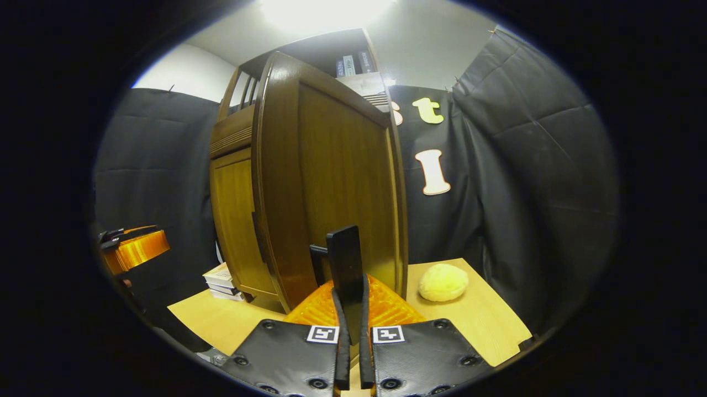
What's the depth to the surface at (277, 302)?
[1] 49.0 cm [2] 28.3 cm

[1]

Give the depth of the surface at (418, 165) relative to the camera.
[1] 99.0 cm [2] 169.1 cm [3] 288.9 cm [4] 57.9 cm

[1]

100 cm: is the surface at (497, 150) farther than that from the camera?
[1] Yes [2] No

[2]

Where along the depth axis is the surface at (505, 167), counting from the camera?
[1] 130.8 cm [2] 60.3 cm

[2]

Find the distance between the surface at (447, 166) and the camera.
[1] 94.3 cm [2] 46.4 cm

[1]

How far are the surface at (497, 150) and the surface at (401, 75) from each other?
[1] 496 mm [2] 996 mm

[2]

